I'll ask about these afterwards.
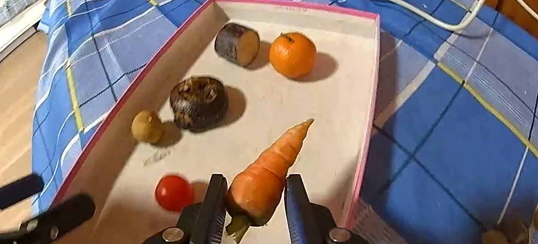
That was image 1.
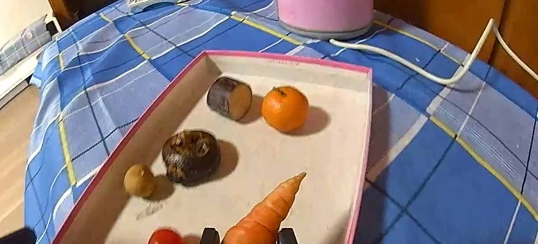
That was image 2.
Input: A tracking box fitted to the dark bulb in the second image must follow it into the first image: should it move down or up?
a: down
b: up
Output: b
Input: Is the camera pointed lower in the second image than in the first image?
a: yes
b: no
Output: b
